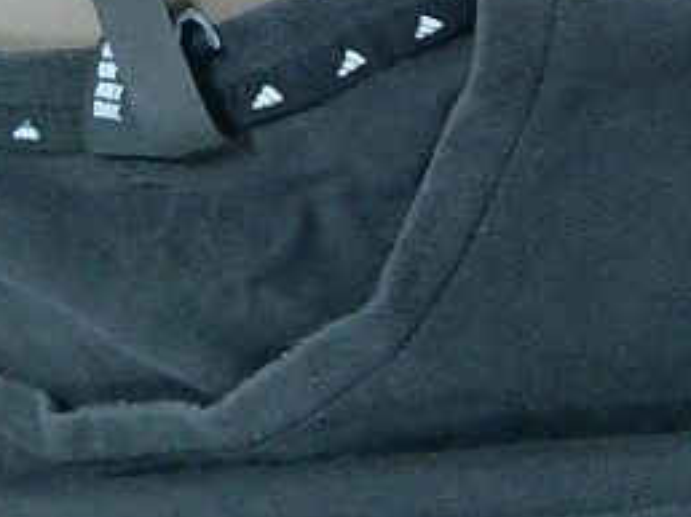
The distance between the camera and the surface at 309,258 comes out to 0.278 meters.
The segment joining the surface at 611,218 and the surface at 242,95 has a length of 0.083 meters.
Going straight from the surface at 475,196 to the surface at 325,132 covers 0.036 meters.
The estimated distance from the surface at 459,322 to the surface at 510,290 is 0.013 meters.
The estimated depth of the surface at 459,322 from the camera is 0.272 meters.
From where the picture was taken, the surface at 242,95 is about 0.267 meters away.
